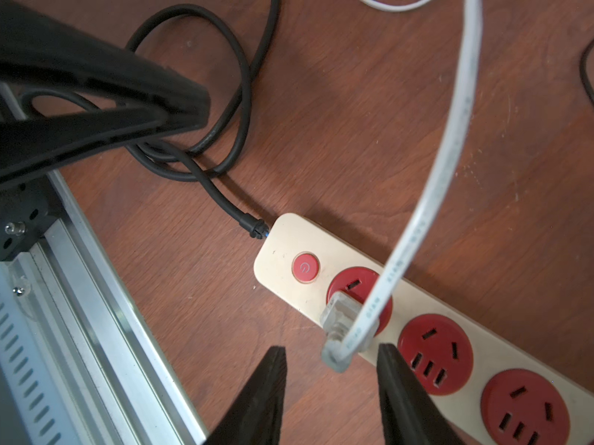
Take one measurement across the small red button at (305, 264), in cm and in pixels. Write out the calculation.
Physical span ≈ 1.5 cm
Opposite edges: (305, 253), (305, 282)
Apparent span = 282 − 253 = 29 px
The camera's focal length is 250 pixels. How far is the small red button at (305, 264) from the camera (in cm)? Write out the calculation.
Distance = focal length × physical span / apparent span = 250 × 1.5 / 29 = 12.9 cm
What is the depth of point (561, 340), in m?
0.140
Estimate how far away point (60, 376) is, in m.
0.194
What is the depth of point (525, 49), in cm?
16.1
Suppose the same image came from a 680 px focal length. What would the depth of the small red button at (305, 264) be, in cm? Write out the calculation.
Distance = focal length × physical span / apparent span = 680 × 1.5 / 29 = 35.2 cm
